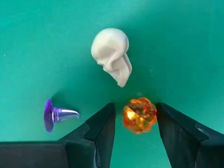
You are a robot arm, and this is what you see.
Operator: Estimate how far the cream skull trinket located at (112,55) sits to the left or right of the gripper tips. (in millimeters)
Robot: Left: 15 millimeters.
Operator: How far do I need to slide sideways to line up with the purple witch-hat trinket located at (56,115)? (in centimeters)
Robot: Left: 5.5 centimeters.
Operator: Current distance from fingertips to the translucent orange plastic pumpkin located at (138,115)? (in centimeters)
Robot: ~0.8 centimeters.
